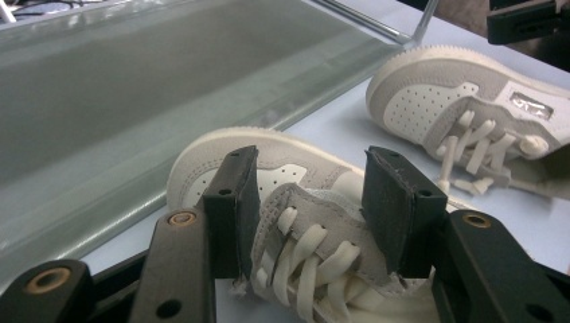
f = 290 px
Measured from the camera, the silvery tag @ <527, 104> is 18.1 centimetres away.
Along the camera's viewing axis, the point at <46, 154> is 19.9 centimetres out.
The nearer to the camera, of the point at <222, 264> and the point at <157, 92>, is the point at <222, 264>.
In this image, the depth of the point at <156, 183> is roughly 19.0 centimetres.
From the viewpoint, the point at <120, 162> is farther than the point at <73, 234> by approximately 3.5 centimetres.
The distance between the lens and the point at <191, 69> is 27.5 centimetres.
